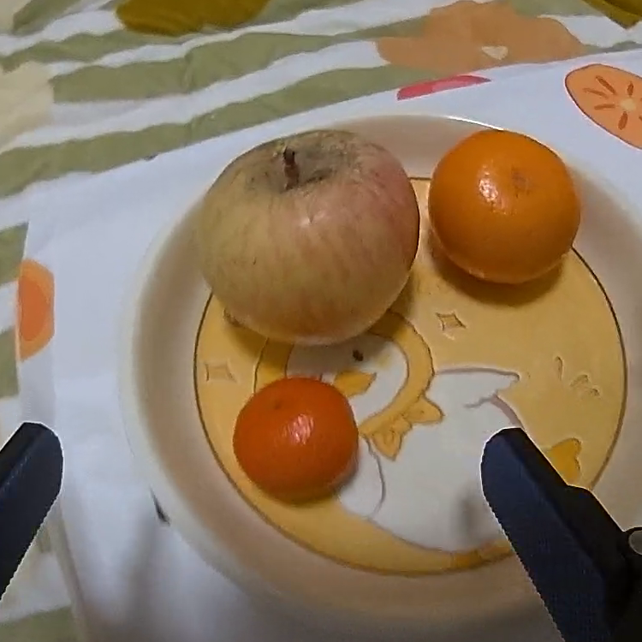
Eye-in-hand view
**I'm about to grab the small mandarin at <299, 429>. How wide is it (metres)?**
0.036 m

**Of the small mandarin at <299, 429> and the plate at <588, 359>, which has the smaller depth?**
the small mandarin

